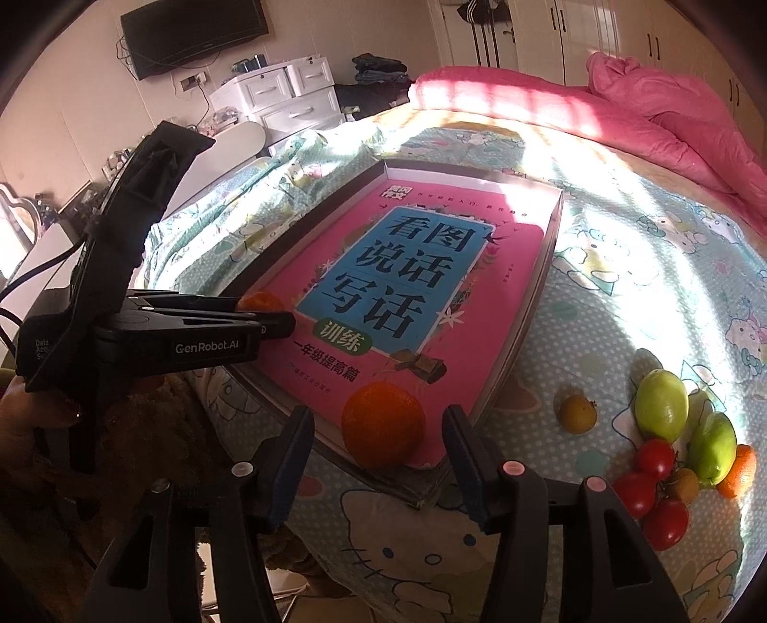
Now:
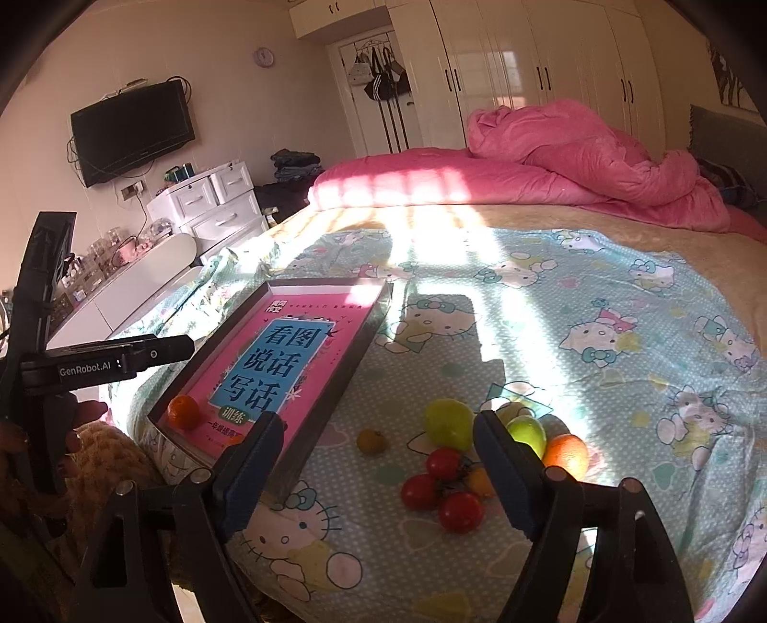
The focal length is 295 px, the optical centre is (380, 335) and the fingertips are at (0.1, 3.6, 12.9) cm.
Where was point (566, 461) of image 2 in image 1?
[743, 477]
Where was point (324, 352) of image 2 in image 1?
[489, 263]
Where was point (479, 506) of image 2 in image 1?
[688, 520]
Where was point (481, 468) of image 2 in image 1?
[690, 470]
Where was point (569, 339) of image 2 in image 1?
[731, 331]
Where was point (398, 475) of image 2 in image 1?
[601, 466]
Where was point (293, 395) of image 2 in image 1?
[451, 318]
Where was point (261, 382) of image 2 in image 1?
[390, 289]
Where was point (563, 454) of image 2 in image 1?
[744, 469]
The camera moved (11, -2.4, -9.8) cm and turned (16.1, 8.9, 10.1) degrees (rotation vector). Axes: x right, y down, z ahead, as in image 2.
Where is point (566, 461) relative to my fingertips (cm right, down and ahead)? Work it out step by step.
In image 1: (743, 477)
Lens distortion: too large to triangulate
Depth: about 16.0 cm
Right of the camera: about 12.9 cm
Down from the camera: about 8.7 cm
Offset = (right, down, depth) - fingertips = (12.9, 8.7, 16.0) - (0.1, 3.6, 12.9) = (12.8, 5.1, 3.1) cm
Is that point where the fingertips would close? no
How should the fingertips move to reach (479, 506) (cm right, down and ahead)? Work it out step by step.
In image 1: (688, 520)
Lens distortion: too large to triangulate
Depth: about 16.3 cm
Right of the camera: about 6.6 cm
Down from the camera: about 11.3 cm
Offset = (right, down, depth) - fingertips = (6.6, 11.3, 16.3) - (0.1, 3.6, 12.9) = (6.5, 7.7, 3.4) cm
Is that point where the fingertips would close? no
